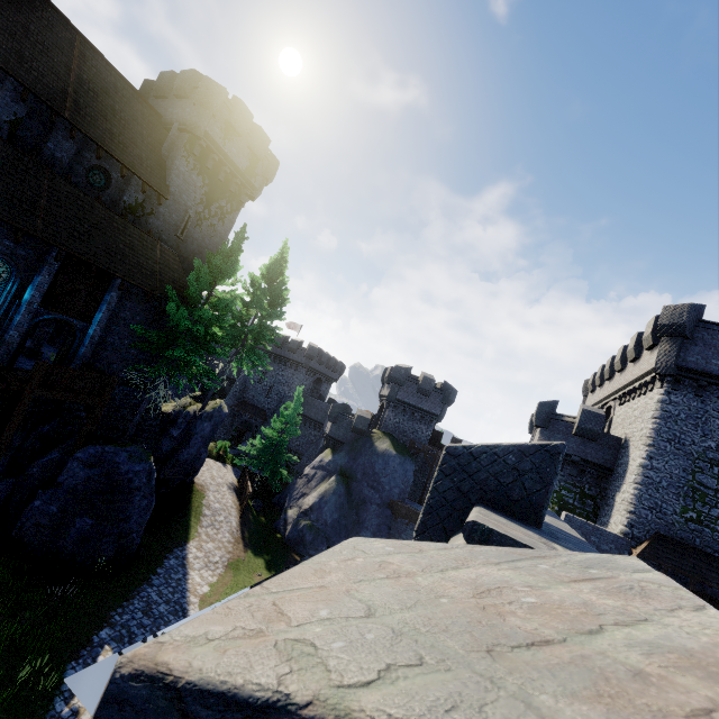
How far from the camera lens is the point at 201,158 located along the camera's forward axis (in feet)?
80.5

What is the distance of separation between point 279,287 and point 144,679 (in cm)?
2592

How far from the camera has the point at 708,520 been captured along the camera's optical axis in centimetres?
1731

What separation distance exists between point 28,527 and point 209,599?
29.8ft

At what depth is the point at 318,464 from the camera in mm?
33375

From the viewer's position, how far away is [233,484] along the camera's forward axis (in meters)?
31.5

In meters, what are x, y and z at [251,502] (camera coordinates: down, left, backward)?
(12.61, 9.55, -31.66)

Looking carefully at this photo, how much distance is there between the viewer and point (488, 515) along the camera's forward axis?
345cm

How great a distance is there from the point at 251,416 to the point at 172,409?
87.2ft

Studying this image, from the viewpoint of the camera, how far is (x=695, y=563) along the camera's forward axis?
1678 cm

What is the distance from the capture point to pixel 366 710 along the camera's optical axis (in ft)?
1.94

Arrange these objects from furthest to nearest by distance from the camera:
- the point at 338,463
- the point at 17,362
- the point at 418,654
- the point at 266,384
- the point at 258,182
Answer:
the point at 266,384 > the point at 338,463 > the point at 258,182 > the point at 17,362 > the point at 418,654

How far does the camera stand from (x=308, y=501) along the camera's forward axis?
30.4 m

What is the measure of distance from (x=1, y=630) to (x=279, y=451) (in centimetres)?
2146

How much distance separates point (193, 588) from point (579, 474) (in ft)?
79.2

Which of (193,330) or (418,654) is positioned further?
(193,330)

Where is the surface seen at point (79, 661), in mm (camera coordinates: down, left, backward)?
(10921, 10148, -13016)

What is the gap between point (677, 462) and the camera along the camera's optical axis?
1827 cm

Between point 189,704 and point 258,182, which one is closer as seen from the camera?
point 189,704

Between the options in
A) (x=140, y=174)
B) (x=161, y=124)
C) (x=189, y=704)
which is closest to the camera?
(x=189, y=704)

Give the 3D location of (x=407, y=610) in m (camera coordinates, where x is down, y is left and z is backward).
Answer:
(0.68, -0.13, -0.97)

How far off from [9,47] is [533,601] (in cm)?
2587

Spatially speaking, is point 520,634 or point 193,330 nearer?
point 520,634
